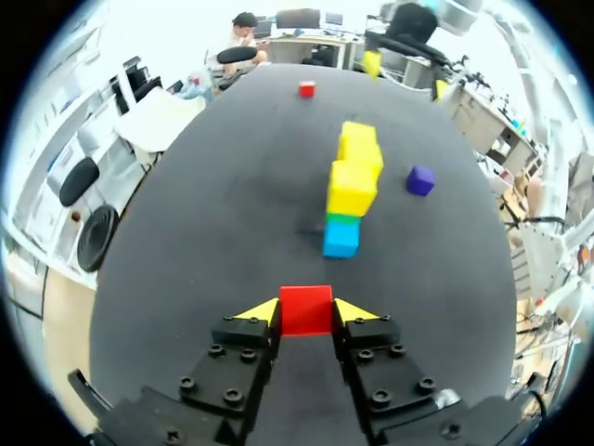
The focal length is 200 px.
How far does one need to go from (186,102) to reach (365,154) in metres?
1.480

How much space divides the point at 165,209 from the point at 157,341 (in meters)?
0.177

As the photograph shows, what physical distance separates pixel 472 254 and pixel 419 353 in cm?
17.0

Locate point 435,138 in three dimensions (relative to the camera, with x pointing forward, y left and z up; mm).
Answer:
(343, -298, 203)

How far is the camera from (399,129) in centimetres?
33.9

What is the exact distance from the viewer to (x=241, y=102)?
36.6 centimetres

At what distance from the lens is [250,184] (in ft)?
0.813

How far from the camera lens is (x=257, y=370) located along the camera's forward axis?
0.053 metres

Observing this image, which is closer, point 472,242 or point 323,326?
point 323,326

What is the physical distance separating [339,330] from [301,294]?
0.034 m

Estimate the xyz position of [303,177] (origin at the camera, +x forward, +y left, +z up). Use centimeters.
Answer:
(25.6, 0.3, 6.6)

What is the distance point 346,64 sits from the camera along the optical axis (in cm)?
180.0

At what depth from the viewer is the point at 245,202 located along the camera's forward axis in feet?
0.769

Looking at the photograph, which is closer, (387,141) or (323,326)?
(323,326)

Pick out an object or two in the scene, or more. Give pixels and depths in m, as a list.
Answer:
- lone red cube (306, 90): 0.368 m

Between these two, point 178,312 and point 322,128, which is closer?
point 178,312

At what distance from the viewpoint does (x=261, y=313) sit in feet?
0.297

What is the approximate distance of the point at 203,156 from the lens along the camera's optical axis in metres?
0.275
